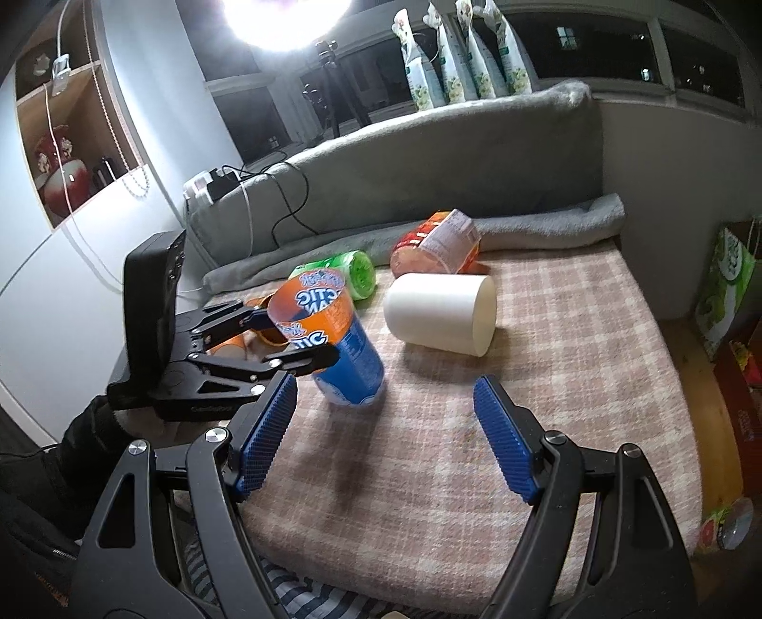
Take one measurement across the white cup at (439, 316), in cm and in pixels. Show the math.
True span ≈ 6.7 cm
Edges: (438, 348), (442, 274)
Span in the image = √((442 − 438)² + (348 − 274)²) = 74 px
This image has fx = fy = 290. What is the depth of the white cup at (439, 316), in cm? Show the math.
Depth = focal length × true span ÷ span in the image = 290 × 6.7 ÷ 74 = 26.3 cm
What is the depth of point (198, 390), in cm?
14.3
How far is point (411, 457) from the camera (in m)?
0.213
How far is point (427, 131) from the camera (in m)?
0.349
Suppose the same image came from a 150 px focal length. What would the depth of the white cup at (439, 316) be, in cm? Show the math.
Depth = focal length × true span ÷ span in the image = 150 × 6.7 ÷ 74 = 13.6 cm
